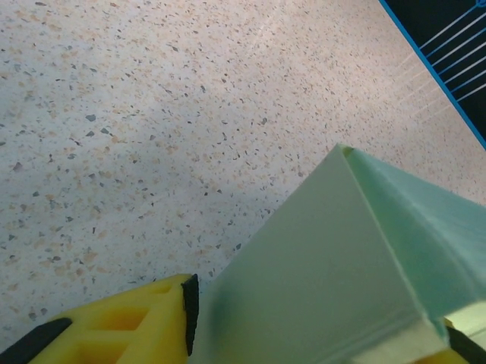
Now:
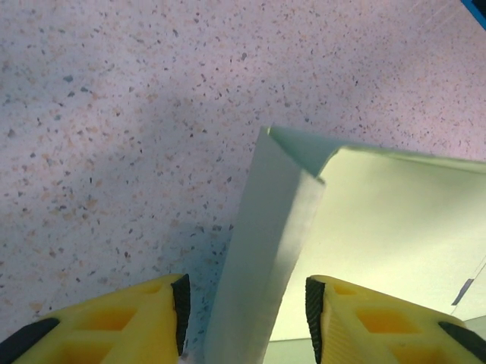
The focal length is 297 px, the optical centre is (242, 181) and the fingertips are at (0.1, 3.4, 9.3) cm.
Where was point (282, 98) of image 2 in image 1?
[296, 167]
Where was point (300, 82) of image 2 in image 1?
[313, 153]
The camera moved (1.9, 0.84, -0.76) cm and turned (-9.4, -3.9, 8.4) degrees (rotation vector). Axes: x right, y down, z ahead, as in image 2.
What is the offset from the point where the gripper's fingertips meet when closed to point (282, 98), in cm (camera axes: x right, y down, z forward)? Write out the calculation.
Match in image 1: (296, 167)
Lens distortion: small
With the camera's turn undone = (296, 167) rotated by (9.4, 3.9, -8.4) degrees = (312, 107)
Disparity in x = 312 − 282 = 30 px
Pixels from centre = 312 − 242 = 70 px
Depth = (focal length × move right − pixels from centre × move ahead) ÷ disparity = (297 × 1.9 − 70 × (-0.76)) ÷ 30 = (564.3 − (-53.2)) ÷ 30 = 617.5 ÷ 30 = 20.6 cm
Right of the camera = (x − centre x) × depth ÷ focal length = (282 − 242) × 20.6 ÷ 297 = 2.8 cm
Down from the camera = (y − centre y) × depth ÷ focal length = (98 − 181) × 20.6 ÷ 297 = -5.8 cm
Offset = (right, down, depth) − fingertips = (2.8, -5.8, 20.6) − (0.1, 3.4, 9.3) = (2.7, -9.2, 11.3) cm
Between the fingers? no
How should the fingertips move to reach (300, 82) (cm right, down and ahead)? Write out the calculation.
Match in image 1: (313, 153)
Lens distortion: small
With the camera's turn undone = (313, 153) rotated by (9.4, 3.9, -8.4) degrees = (329, 89)
Disparity in x = 329 − 300 = 29 px
Pixels from centre = 329 − 242 = 87 px
Depth = (focal length × move right − pixels from centre × move ahead) ÷ disparity = (297 × 1.9 − 87 × (-0.76)) ÷ 29 = (564.3 − (-66.12)) ÷ 29 = 630.42 ÷ 29 = 21.7 cm
Right of the camera = (x − centre x) × depth ÷ focal length = (300 − 242) × 21.7 ÷ 297 = 4.2 cm
Down from the camera = (y − centre y) × depth ÷ focal length = (82 − 181) × 21.7 ÷ 297 = -7.2 cm
Offset = (right, down, depth) − fingertips = (4.2, -7.2, 21.7) − (0.1, 3.4, 9.3) = (4.1, -10.6, 12.4) cm
Between the fingers? no
